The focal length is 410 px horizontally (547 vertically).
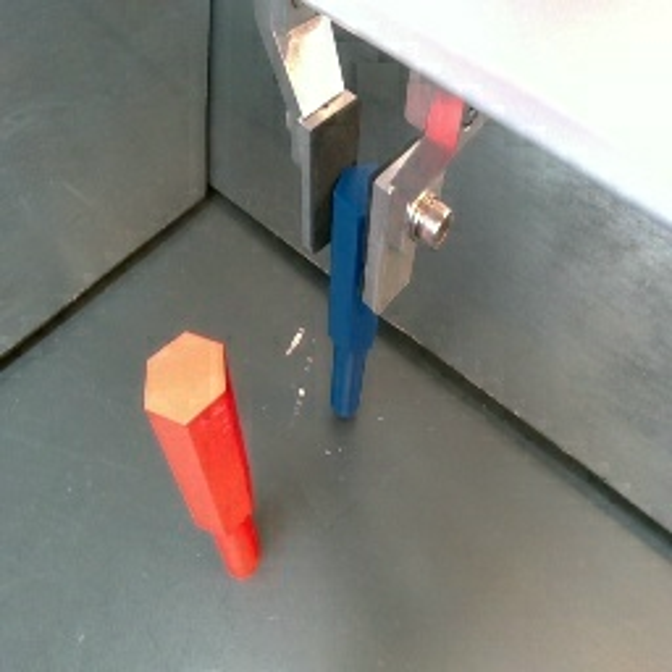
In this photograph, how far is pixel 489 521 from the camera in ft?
0.628

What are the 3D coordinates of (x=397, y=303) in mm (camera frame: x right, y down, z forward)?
(40, -16, 240)

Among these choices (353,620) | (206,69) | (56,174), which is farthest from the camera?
(206,69)

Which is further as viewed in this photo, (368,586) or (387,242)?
(368,586)

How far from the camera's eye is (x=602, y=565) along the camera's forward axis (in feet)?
0.596

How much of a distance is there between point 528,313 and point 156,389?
0.592ft

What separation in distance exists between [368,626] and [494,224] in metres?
0.159

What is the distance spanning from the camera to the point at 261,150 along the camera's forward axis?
0.286 metres

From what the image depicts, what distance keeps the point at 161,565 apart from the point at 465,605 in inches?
5.21

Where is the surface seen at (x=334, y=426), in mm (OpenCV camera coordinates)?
(3, 34, 215)

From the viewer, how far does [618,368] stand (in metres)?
0.190

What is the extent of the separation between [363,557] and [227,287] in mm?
152

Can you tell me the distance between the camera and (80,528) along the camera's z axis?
18.7cm

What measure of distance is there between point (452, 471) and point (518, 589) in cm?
4.7

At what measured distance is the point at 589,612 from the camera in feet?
0.565

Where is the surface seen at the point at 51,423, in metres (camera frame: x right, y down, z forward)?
(-0.145, 0.033, 0.213)

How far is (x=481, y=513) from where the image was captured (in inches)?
7.61

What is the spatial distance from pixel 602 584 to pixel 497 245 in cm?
12.7

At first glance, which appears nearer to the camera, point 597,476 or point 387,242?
point 387,242

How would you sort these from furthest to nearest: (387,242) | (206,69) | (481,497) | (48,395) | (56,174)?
(206,69) → (56,174) → (48,395) → (481,497) → (387,242)

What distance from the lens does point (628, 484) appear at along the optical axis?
188 millimetres

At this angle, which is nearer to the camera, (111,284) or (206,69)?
(111,284)

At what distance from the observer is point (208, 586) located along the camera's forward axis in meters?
0.175
